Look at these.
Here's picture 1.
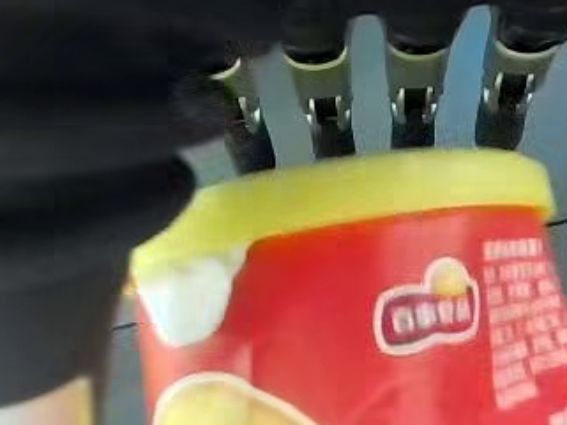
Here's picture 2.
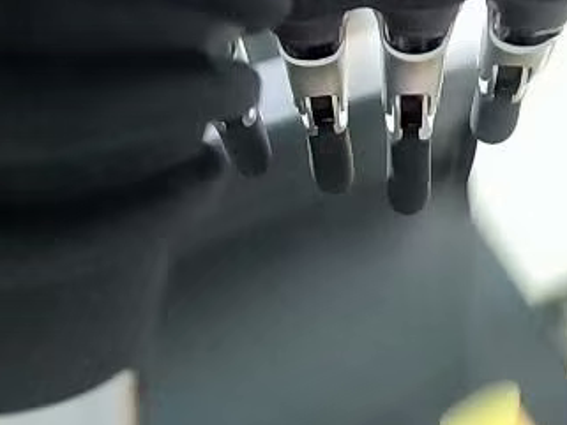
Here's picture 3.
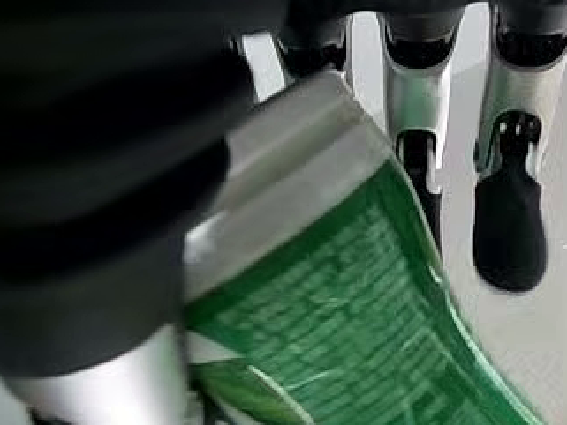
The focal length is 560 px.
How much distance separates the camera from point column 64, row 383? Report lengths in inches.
It's 2.8 inches away.
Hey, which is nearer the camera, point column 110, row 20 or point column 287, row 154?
Going with point column 110, row 20.
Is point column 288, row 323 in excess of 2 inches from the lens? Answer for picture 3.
Yes.
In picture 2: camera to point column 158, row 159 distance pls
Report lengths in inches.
Depth: 2.5 inches.
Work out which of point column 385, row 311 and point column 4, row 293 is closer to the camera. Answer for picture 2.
Point column 4, row 293, I think.
